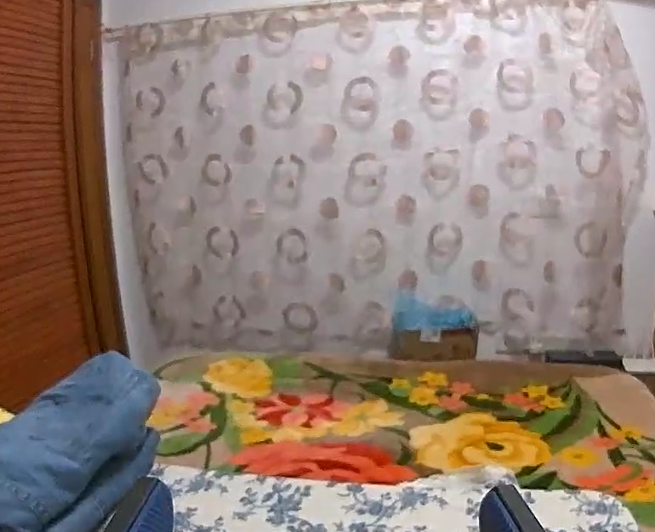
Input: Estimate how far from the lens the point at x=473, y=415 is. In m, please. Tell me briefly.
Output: Roughly 1.20 m from the viewpoint.
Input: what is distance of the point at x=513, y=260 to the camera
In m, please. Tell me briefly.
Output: Close to 2.08 m.
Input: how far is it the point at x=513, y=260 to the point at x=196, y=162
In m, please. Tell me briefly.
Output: Close to 1.42 m.
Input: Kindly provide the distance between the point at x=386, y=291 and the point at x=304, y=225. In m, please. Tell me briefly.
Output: Straight line: 0.44 m.
